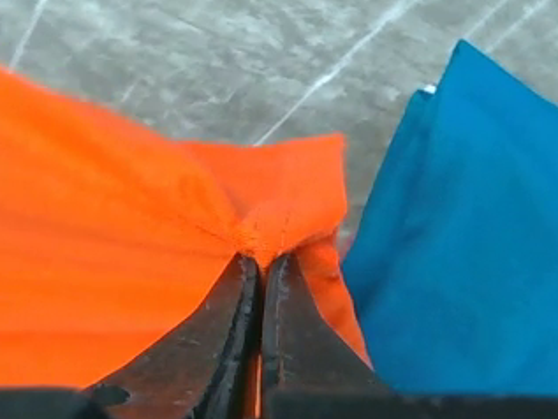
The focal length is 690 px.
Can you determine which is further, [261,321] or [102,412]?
[261,321]

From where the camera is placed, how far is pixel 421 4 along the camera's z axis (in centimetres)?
43.0

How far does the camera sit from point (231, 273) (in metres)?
0.130

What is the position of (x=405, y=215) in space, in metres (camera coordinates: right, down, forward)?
(0.066, 0.003, 0.359)

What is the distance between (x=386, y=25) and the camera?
42.5cm

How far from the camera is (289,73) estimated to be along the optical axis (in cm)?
41.4

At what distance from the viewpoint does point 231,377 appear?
0.086 m

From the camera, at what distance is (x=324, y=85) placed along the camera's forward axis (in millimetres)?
417

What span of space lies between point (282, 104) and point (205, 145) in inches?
2.46

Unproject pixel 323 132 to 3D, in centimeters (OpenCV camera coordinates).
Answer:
(2.6, -4.6, 41.4)

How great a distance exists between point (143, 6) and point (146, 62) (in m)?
0.034

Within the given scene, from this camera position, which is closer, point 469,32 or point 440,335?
point 440,335

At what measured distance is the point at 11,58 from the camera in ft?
1.274

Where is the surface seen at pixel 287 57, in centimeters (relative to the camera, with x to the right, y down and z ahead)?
(0.5, -9.2, 41.4)

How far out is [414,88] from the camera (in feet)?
1.400

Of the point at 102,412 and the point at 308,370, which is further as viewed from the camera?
the point at 308,370

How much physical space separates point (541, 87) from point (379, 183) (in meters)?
0.148

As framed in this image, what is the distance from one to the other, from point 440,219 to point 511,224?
38mm

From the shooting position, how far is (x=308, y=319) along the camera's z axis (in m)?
0.105

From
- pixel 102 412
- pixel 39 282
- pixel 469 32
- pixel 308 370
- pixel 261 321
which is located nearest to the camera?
pixel 102 412

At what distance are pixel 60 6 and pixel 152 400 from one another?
0.364 m

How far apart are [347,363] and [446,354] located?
27.8 centimetres

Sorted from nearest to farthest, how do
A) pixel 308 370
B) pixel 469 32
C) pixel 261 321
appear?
pixel 308 370
pixel 261 321
pixel 469 32
